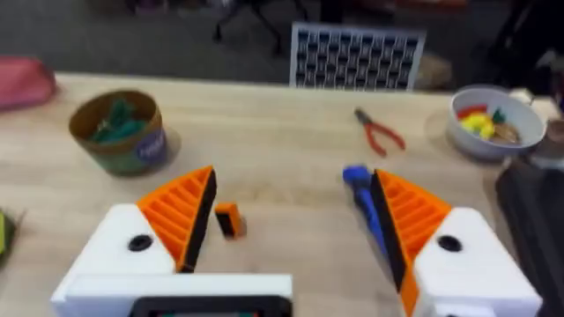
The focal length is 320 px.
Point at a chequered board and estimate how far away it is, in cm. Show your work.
Pixel: (354, 57)
Edge pixels: (290, 54), (419, 62)
Size in the image = √((419 - 290)² + (62 - 54)²) = 129 px
Physical size ≈ 62.9 cm
Depth = focal length × physical size / size in the image = 320 × 62.9 / 129 = 156.0 cm
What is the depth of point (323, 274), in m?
0.45
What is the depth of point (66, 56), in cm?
256.3
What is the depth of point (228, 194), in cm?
53.8
